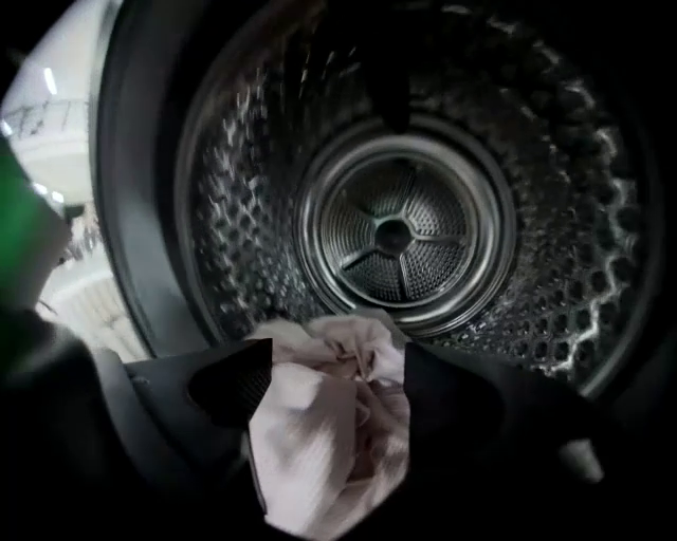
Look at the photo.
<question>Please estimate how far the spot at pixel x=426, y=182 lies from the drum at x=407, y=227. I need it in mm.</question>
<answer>122 millimeters</answer>
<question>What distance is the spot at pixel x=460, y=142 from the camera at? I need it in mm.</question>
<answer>245 millimeters</answer>
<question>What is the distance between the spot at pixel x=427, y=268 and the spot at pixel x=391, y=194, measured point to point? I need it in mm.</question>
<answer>209 millimeters</answer>
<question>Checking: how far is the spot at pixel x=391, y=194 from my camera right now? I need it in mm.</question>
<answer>371 millimeters</answer>
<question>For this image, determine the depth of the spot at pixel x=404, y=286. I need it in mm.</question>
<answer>408 millimeters</answer>
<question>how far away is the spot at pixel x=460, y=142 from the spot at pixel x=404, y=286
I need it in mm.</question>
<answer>377 millimeters</answer>
